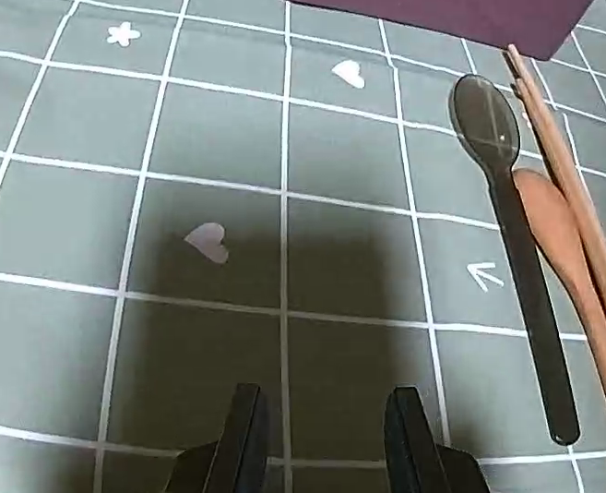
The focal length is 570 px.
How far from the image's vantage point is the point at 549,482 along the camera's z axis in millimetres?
160

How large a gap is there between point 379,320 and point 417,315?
0.01 m

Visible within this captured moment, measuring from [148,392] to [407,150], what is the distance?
14.1 centimetres

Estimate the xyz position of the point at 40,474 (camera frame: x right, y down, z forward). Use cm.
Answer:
(-6.8, 5.8, 12.6)

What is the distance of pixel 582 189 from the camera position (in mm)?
236

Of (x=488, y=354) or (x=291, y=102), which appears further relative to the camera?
(x=291, y=102)

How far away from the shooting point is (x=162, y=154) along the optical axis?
19.4 cm

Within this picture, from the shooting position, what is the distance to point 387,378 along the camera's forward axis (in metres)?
0.17

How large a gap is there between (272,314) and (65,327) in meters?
0.06

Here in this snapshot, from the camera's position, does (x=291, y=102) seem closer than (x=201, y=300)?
No

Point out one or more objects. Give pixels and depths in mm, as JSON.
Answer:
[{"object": "wooden spoon", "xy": [579, 294], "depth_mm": 205}, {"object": "green checked mat", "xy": [136, 147], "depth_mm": 193}, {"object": "black spoon", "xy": [515, 239], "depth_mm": 214}]

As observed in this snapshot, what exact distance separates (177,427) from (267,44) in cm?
16.7

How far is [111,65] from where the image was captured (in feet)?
0.69

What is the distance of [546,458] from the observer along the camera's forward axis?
0.17m

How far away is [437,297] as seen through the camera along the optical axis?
0.628ft

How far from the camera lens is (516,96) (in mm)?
275

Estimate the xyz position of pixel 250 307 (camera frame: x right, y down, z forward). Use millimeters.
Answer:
(-16, 19, 171)
